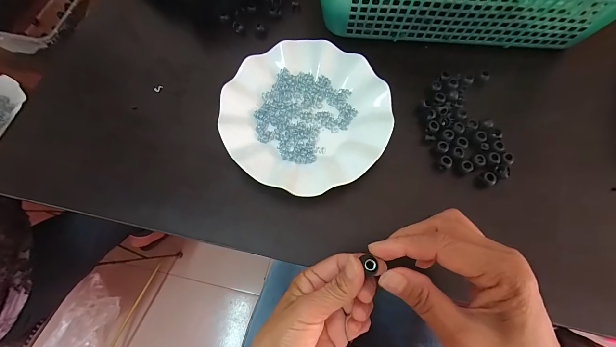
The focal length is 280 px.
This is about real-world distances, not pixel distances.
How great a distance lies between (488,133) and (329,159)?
178 millimetres

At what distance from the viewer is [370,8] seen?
1.035 feet

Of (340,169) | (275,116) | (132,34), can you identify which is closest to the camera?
(340,169)

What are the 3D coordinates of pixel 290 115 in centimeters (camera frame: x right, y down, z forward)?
(-2.0, -6.6, 32.6)

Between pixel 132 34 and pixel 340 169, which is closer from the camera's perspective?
pixel 340 169

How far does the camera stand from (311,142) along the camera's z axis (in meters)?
0.314

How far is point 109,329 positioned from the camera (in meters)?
0.864

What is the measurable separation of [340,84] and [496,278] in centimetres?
25.0

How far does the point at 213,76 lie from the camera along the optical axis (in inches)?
14.43

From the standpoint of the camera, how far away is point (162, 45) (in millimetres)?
377

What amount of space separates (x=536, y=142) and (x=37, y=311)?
90.5 cm

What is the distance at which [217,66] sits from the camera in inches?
14.71

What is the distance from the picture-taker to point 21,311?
21.34 inches

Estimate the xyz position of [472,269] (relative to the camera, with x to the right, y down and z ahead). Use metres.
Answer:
(0.100, 0.058, 0.173)

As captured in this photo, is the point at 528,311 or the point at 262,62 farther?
the point at 262,62

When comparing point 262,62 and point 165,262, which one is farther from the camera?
point 165,262

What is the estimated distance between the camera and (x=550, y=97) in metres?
0.371

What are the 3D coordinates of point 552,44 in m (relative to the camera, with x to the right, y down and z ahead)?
(0.300, -0.158, 0.349)

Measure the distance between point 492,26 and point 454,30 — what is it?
0.040 metres

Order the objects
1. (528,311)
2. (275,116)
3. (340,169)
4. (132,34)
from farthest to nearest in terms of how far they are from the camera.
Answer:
(132,34), (275,116), (340,169), (528,311)

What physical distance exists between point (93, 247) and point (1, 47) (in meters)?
0.447

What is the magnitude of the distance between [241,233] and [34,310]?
57.6 cm

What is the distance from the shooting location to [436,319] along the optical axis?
0.574ft
